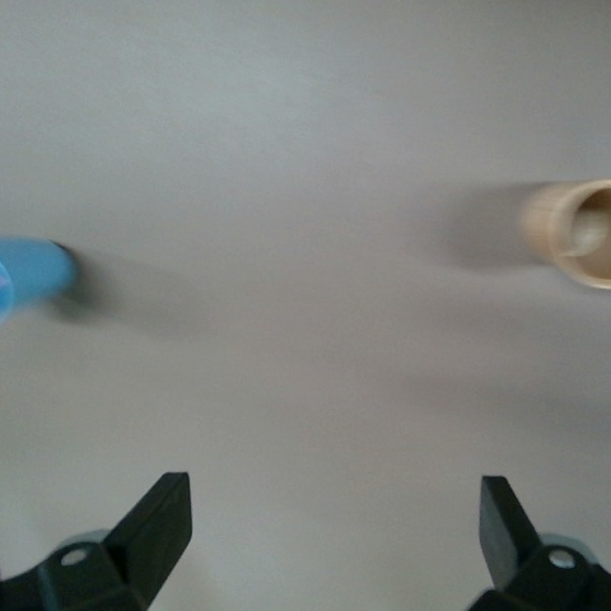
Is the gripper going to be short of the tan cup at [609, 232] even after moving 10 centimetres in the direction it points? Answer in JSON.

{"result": true}

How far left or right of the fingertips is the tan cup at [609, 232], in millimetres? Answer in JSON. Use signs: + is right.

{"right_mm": 228}

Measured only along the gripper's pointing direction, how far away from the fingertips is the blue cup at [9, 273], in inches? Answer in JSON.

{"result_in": 11.8}

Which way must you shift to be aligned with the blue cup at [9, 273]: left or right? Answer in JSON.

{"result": "left"}

